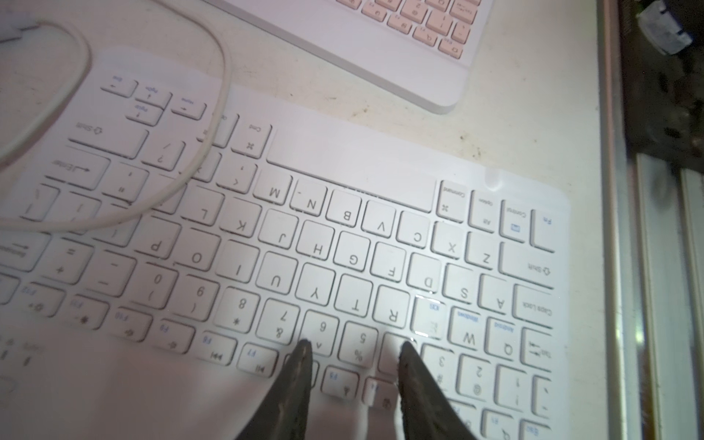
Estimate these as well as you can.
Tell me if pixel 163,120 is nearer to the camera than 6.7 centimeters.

no

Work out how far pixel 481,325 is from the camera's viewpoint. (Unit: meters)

0.109

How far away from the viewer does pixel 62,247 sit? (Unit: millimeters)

96

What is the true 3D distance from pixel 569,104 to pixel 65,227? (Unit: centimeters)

26.1

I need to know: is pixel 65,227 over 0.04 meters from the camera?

yes

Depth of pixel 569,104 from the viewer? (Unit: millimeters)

150

